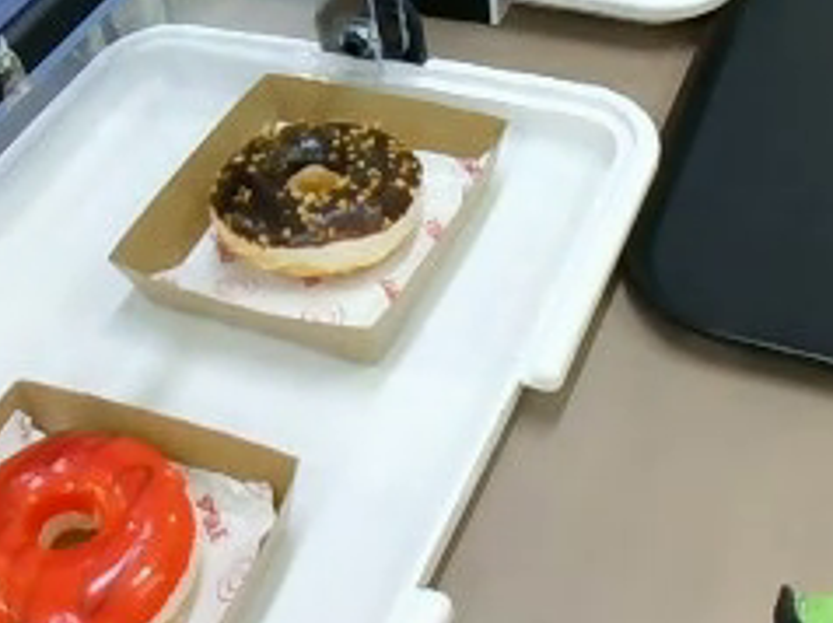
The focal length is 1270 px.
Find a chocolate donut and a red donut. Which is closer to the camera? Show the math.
Chocolate donut: pixel (316, 197), depth ~ 56.0 cm
Red donut: pixel (75, 537), depth ~ 43.9 cm
Compare the depths: 43.9 < 56.0
Closer: red donut
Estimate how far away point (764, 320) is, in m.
0.510
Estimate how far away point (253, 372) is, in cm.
52.5
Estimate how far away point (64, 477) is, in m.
0.450
